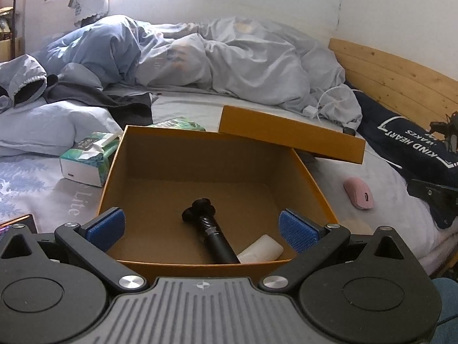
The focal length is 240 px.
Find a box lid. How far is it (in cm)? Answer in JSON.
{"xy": [321, 141], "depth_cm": 40.1}
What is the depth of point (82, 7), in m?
1.050
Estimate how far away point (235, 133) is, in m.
0.405
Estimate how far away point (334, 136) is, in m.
0.401
